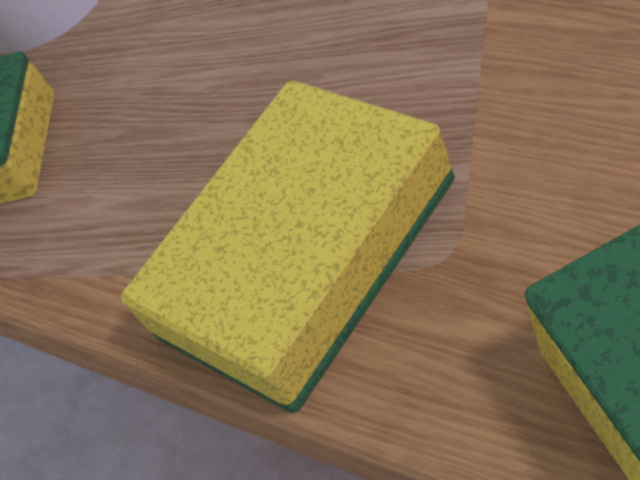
**Judging from the image, how far is the sponge seen at (292, 240) from the surface at (292, 401)? Answer in cm. Leave out the unit.**
5.5

**Judging from the image, how far is the surface at (524, 340) from the surface at (211, 244)? Answer in cm. Leave out the unit.**
11.4

**Judging from the image, how far is the surface at (406, 130) from the surface at (523, 266)? Answer in cm. Leave out the unit.**
6.3

**Judging from the image, how far is the surface at (390, 171) from the surface at (283, 335)? Answer in cm. Leave out the unit.**
7.0

